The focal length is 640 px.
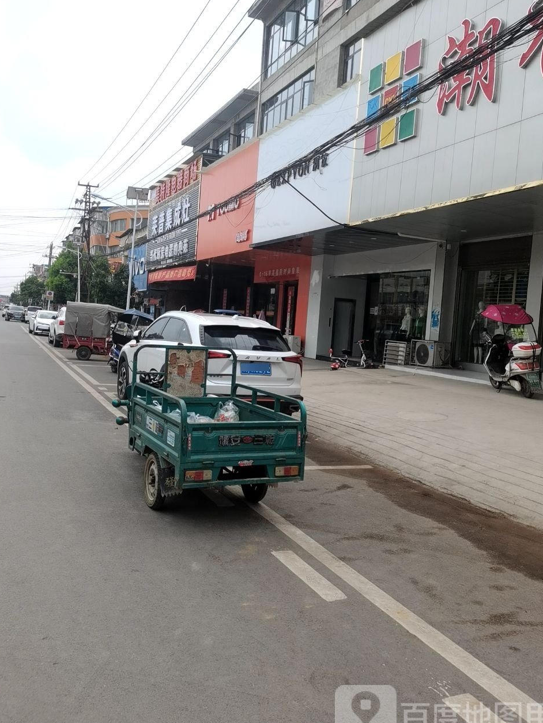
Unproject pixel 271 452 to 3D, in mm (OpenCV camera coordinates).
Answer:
(-2, 794, 5592)

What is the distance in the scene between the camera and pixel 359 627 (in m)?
3.77

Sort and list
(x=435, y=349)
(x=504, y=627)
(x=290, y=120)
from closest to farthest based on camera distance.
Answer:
(x=504, y=627)
(x=435, y=349)
(x=290, y=120)

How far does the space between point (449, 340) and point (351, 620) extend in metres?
16.0

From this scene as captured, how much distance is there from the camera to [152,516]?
563 cm

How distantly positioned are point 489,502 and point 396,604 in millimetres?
3204

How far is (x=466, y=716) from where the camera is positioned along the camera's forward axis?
2.97 meters

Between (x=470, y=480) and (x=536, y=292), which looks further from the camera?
(x=536, y=292)

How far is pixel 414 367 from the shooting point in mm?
18773

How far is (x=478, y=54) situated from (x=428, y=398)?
6765 millimetres

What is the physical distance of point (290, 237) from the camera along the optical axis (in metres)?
21.5

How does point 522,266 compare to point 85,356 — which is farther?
point 85,356

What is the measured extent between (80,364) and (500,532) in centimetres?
1704

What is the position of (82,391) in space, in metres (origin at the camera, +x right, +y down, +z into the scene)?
(-4.02, 0.63, 13.75)

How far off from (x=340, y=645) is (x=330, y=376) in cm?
1407

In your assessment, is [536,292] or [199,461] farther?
[536,292]

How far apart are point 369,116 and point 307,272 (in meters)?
10.7

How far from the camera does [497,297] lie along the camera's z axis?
56.7 feet

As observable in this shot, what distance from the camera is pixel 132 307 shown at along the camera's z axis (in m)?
53.8

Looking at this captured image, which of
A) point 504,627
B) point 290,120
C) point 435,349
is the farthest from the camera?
point 290,120

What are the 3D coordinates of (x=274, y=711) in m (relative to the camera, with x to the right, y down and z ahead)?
(0.01, 1.57, 2.91)

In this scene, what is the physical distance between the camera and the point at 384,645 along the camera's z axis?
3.58 m

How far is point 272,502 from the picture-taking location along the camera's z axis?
20.6 ft
